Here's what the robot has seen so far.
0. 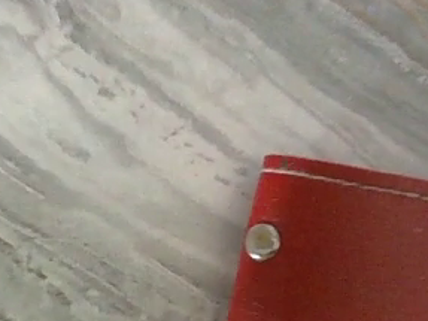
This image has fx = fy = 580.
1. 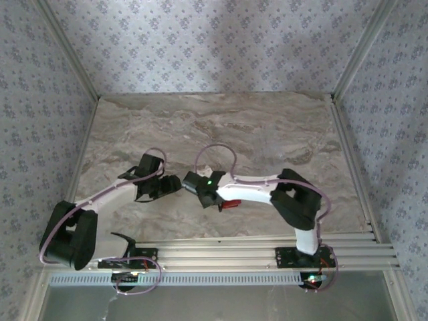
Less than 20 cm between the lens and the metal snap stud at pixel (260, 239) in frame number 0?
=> Yes
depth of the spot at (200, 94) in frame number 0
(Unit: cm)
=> 11
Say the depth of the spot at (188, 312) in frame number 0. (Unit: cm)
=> 11
